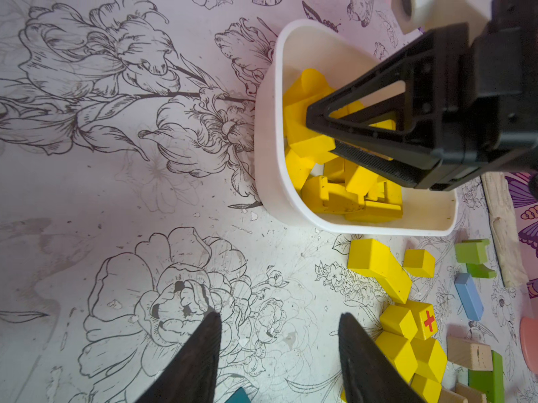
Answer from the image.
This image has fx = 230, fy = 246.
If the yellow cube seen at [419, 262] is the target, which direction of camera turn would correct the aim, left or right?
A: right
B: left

A

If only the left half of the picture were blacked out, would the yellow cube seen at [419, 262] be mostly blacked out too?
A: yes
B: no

B

